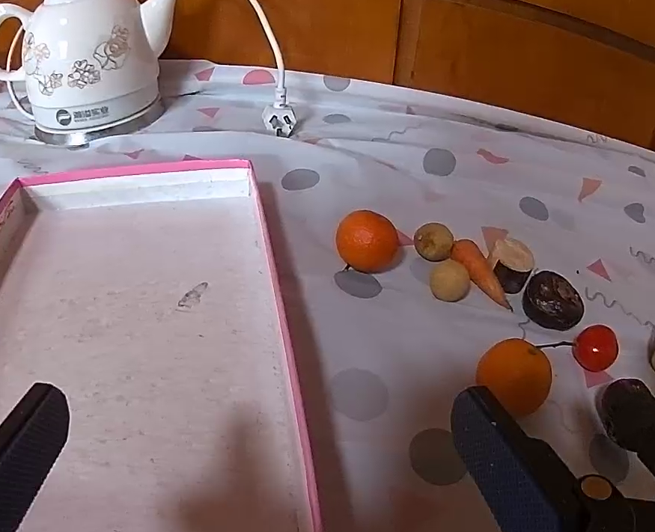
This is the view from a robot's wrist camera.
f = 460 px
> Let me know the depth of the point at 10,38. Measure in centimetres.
49.0 cm
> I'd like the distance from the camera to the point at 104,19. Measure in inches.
13.7 in
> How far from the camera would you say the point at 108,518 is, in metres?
0.148 m
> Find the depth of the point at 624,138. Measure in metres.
0.518 m
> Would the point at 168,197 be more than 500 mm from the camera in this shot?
No
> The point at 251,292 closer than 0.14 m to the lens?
No
